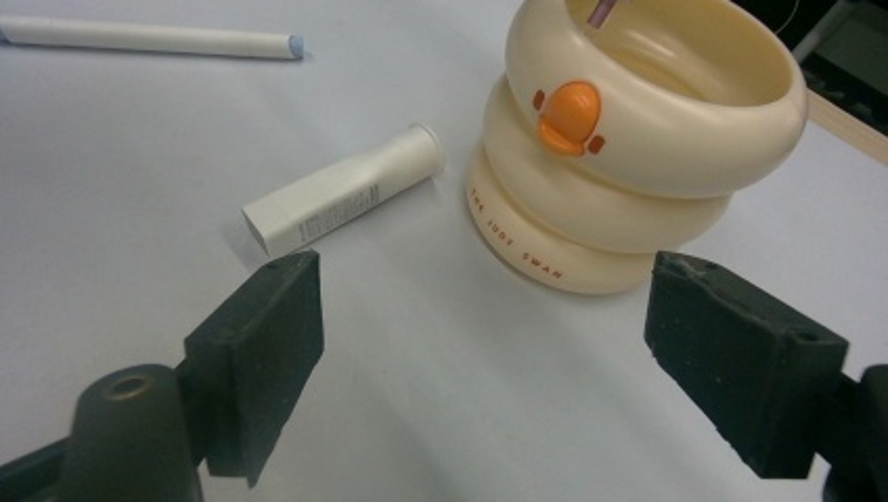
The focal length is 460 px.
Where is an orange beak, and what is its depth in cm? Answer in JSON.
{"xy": [570, 113], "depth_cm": 12.9}
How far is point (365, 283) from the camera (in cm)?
18.7
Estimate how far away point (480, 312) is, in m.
0.188
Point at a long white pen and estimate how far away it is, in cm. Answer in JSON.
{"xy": [147, 38], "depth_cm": 23.4}
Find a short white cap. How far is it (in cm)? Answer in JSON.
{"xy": [342, 195], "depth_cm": 18.3}
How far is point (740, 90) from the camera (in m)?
0.168
